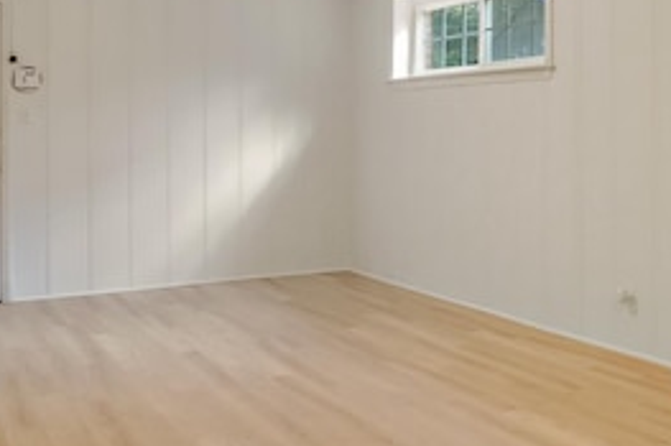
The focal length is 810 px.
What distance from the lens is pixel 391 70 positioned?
6162mm

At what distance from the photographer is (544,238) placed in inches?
186

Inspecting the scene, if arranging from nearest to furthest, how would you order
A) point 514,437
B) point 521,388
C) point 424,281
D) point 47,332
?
point 514,437, point 521,388, point 47,332, point 424,281

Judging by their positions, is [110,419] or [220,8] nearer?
[110,419]

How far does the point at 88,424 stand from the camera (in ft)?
11.2

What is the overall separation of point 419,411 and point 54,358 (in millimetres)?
2059

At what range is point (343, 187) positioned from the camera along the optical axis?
6.84 metres

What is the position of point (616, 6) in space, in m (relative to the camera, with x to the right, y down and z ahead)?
(1.50, -1.15, 4.08)

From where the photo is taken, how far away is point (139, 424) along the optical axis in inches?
134

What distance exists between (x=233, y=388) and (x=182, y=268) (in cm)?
265

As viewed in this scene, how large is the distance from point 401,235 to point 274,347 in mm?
1967

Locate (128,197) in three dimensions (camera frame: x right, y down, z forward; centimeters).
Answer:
(-150, -21, 612)

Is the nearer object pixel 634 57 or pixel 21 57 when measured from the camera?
pixel 634 57

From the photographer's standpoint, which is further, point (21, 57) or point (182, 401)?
point (21, 57)

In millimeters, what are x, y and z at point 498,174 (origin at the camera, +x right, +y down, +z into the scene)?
(1052, -315, 5076)

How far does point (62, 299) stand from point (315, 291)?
1749mm

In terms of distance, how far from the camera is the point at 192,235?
6.35 m

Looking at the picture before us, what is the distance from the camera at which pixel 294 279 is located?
6562mm

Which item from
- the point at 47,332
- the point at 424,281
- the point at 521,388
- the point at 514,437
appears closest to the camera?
the point at 514,437

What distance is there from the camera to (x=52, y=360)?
439 centimetres

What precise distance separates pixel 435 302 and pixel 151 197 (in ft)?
7.39

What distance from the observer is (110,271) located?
6113 millimetres

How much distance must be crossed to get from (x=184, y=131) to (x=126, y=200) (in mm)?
663
